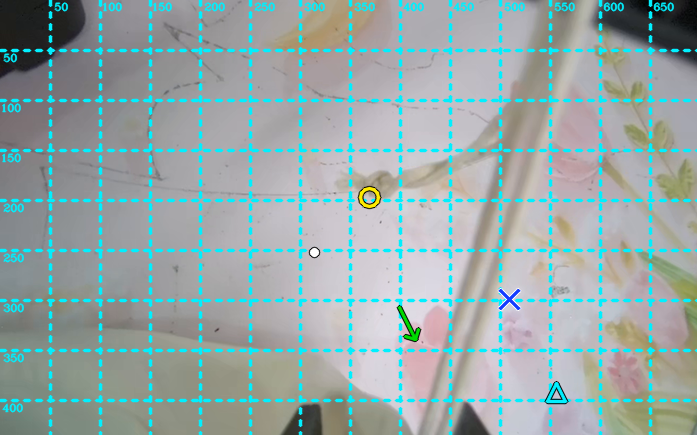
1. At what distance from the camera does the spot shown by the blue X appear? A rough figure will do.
The depth is 236 millimetres.
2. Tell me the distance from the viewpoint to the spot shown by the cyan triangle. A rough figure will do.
Roughly 224 millimetres from the viewpoint.
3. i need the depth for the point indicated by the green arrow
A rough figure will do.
I'd estimate 218 millimetres.
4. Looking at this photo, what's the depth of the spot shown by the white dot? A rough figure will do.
It's about 223 millimetres away.
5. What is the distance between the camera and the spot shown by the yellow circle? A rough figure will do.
It's about 240 millimetres away.
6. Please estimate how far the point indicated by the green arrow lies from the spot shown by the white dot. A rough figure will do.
Close to 80 millimetres.
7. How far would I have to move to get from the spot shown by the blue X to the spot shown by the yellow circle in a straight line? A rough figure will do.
The distance is about 117 millimetres.
